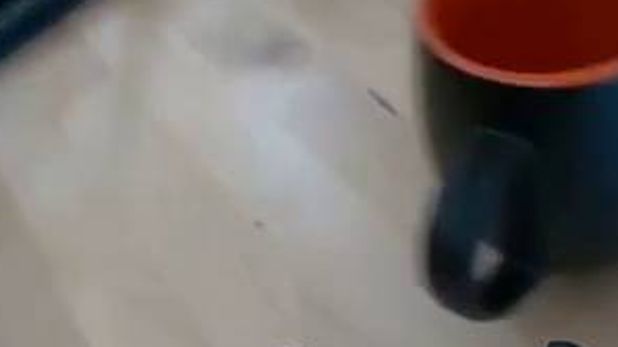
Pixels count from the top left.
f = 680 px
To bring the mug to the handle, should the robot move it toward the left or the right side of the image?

Left.

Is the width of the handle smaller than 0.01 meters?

No.

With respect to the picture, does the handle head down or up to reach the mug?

Up.

